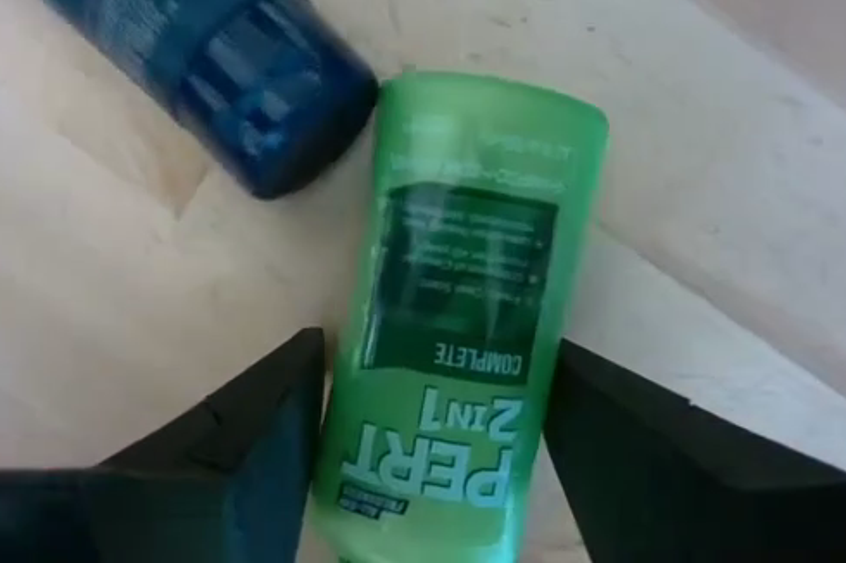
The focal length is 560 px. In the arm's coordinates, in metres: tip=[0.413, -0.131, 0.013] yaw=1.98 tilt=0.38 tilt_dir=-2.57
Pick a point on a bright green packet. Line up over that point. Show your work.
Bright green packet: pixel (470, 287)
Going straight down, the gripper lands at: (430, 355)
Error right in the picture ≈ 0.006 m
Error up in the picture ≈ 0.014 m
Picture right, in the arm's axes = (cos(yaw), sin(yaw)) = (cos(1.98), sin(1.98)) = (-0.398, 0.917)
Picture up, in the arm's axes = (-sin(yaw), cos(yaw)) = (-0.917, -0.398)
Move = error right * picture right + error up * picture up = 0.006 * (-0.398, 0.917) + 0.014 * (-0.917, -0.398) = (-0.015, 0.000) m
New position = tip + move = (0.413, -0.131) + (-0.015, 0.000) = (0.398, -0.131) m
Distance to move = sqrt((-0.015)^2 + 0.000^2) = 0.015 m
Already lined up (within 0.02 m)? 0.015 < 0.02, so yes
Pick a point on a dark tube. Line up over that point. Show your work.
Dark tube: pixel (211, 37)
Going straight down, the gripper lands at: (430, 355)
Error right in the picture ≈ -0.038 m
Error up in the picture ≈ 0.057 m
Picture right, in the arm's axes = (cos(yaw), sin(yaw)) = (cos(1.98), sin(1.98)) = (-0.398, 0.917)
Picture up, in the arm's axes = (-sin(yaw), cos(yaw)) = (-0.917, -0.398)
Move = error right * picture right + error up * picture up = -0.038 * (-0.398, 0.917) + 0.057 * (-0.917, -0.398) = (-0.037, -0.058) m
New position = tip + move = (0.413, -0.131) + (-0.037, -0.058) = (0.376, -0.189) m
Distance to move = sqrt((-0.037)^2 + (-0.058)^2) = 0.069 m
Already lined up (within 0.02 m)? 0.069 >= 0.02, so no
